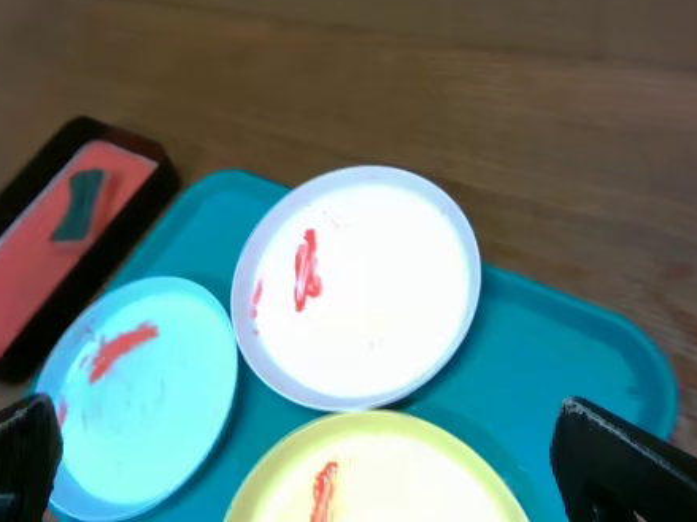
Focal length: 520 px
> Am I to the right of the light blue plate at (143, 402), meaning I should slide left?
yep
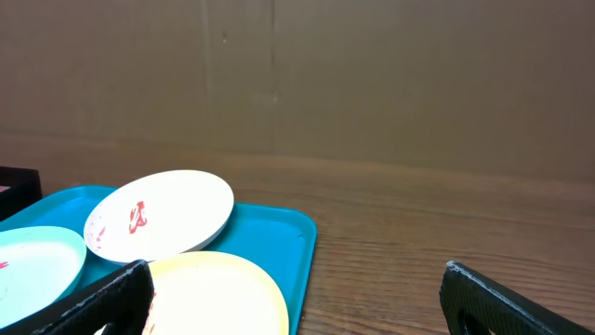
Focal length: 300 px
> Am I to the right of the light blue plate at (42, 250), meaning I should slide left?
yep
